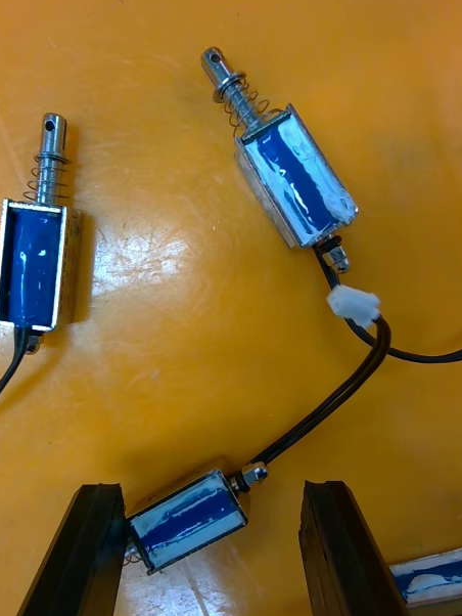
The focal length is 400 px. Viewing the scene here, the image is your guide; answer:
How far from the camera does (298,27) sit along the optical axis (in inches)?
4.01

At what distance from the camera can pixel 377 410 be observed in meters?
0.12

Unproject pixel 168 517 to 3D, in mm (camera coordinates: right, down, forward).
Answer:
(-16, 54, 103)

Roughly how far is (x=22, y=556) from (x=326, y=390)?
10.2 centimetres

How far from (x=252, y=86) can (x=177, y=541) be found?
0.392ft

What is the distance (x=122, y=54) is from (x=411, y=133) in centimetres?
7.8

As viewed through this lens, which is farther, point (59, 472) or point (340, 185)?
point (59, 472)

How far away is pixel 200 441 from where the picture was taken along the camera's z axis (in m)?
0.11

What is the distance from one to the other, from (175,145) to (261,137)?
2.5 centimetres

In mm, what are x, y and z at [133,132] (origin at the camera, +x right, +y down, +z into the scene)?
(-25, -46, 103)

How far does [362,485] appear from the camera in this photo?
119mm

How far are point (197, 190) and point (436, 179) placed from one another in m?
0.06

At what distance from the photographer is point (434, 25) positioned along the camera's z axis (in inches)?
4.09

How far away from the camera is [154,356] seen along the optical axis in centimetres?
11.1

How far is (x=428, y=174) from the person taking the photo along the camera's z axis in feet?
0.36

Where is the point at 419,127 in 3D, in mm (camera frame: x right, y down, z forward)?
(50, -48, 107)

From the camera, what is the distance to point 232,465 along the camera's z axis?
0.380ft

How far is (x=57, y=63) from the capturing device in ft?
0.33

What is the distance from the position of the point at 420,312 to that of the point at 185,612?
0.373ft

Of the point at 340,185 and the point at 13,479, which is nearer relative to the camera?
the point at 340,185
